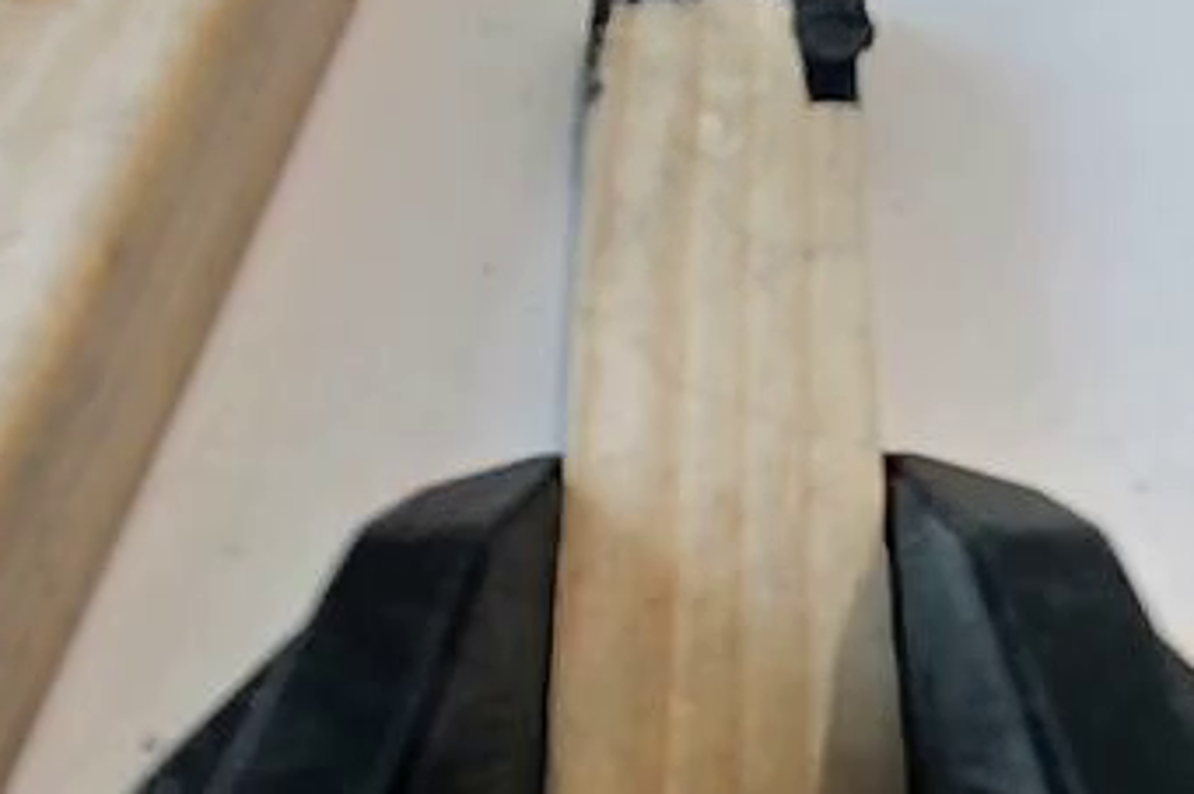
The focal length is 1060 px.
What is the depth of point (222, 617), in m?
0.097
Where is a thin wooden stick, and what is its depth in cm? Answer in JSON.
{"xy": [712, 365], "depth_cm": 9.6}
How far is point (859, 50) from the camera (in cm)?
10.9
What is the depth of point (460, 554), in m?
0.073
